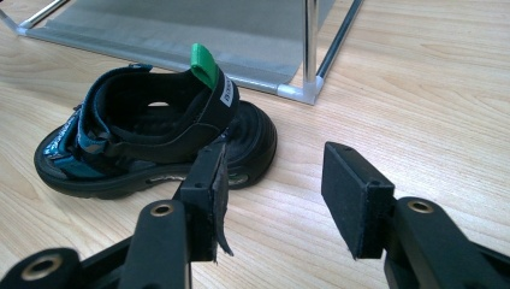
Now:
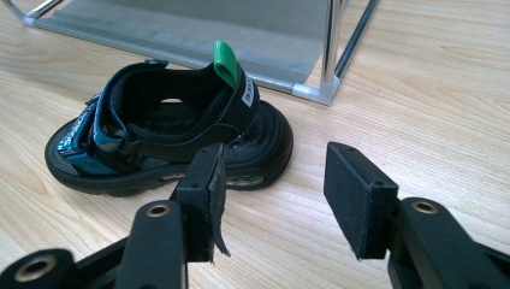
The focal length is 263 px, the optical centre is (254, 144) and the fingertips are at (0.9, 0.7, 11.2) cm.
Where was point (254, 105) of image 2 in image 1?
[233, 105]
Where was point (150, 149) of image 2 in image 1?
[135, 151]
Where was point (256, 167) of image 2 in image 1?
[240, 166]
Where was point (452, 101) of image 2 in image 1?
[433, 97]
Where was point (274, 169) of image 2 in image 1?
[258, 167]
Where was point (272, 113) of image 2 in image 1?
[255, 113]
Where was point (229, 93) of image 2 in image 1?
[207, 93]
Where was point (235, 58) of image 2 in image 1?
[215, 60]
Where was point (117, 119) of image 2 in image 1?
[100, 122]
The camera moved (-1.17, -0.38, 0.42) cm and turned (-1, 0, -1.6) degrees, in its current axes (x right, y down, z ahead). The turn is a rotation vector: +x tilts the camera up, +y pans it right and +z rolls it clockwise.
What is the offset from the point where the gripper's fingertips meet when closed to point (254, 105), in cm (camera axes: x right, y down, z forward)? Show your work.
In image 1: (233, 105)
Lens distortion: small
With the camera's turn undone = (233, 105) rotated by (1, 0, 1.6) degrees = (234, 100)
Shift in x = 234 − 254 = -20 px
Pixels from centre = 234 − 254 = -20 px
Depth = (focal length × move right − pixels from centre × move ahead) / shift = (263 × (-1.17) − (-20) × 0.42) / (-20) = (-307.71 − (-8.4)) / (-20) = -299.31 / (-20) = 15.0 cm
Right of the camera = (x − centre x) × depth / focal length = (254 − 254) × 15.0 / 263 = 0.0 cm
Down from the camera = (y − centre y) × depth / focal length = (105 − 144) × 15.0 / 263 = -2.2 cm
From the fingertips = (right, down, depth) − fingertips = (0.0, -2.2, 15.0) − (0.9, 0.7, 11.2) = (-0.9, -2.9, 3.8) cm
Between the fingers? no
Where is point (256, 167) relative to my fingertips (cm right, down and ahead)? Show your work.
In image 1: (240, 166)
Lens distortion: small
With the camera's turn undone = (240, 166) rotated by (1, 0, 1.6) degrees = (239, 161)
Shift in x = 239 − 256 = -17 px
Pixels from centre = 239 − 254 = -15 px
Depth = (focal length × move right − pixels from centre × move ahead) / shift = (263 × (-1.17) − (-15) × 0.42) / (-17) = (-307.71 − (-6.3)) / (-17) = -301.41 / (-17) = 17.7 cm
Right of the camera = (x − centre x) × depth / focal length = (256 − 254) × 17.7 / 263 = 0.1 cm
Down from the camera = (y − centre y) × depth / focal length = (167 − 144) × 17.7 / 263 = 1.5 cm
From the fingertips = (right, down, depth) − fingertips = (0.1, 1.5, 17.7) − (0.9, 0.7, 11.2) = (-0.8, 0.8, 6.5) cm
Between the fingers? no
